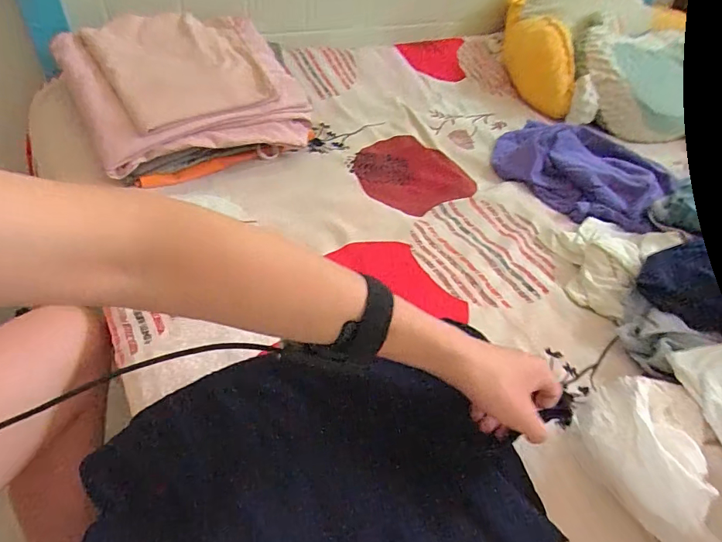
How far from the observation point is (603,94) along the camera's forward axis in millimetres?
904

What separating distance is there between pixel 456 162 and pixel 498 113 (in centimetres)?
22.4

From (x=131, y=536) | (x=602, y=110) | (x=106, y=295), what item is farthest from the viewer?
(x=602, y=110)

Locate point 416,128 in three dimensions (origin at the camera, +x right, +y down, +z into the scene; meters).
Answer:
(0.110, -0.283, 0.871)

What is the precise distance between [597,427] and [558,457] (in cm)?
5.0

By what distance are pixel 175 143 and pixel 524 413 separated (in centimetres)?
59.0

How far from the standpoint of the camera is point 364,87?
96.0 cm

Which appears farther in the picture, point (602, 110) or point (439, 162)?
point (602, 110)

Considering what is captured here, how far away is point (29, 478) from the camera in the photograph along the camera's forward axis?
0.489 metres

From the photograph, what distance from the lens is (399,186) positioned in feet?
2.450

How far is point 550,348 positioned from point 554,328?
0.029 metres

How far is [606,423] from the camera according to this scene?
434 millimetres

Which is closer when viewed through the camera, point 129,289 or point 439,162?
point 129,289

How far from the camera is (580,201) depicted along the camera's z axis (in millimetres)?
739

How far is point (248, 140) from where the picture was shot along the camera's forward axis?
0.723 m

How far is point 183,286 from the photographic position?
0.840 ft

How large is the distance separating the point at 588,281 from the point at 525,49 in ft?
2.064

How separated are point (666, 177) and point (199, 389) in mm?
875

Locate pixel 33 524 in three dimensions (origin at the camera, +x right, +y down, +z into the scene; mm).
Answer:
(-360, 278, 484)

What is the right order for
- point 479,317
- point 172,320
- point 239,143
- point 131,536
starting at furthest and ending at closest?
point 239,143 → point 479,317 → point 172,320 → point 131,536

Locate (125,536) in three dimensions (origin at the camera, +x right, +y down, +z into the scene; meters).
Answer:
(-0.183, 0.206, 0.342)

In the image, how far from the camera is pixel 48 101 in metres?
0.811

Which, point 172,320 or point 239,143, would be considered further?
point 239,143
